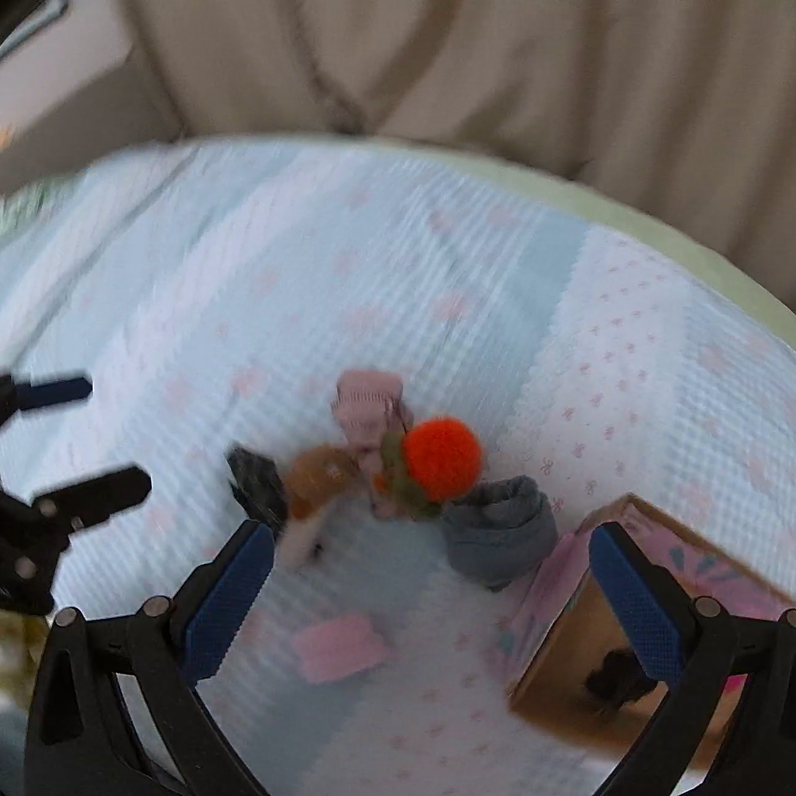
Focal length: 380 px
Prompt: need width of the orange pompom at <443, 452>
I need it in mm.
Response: about 63 millimetres

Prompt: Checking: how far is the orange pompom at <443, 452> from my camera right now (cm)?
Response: about 30.2 centimetres

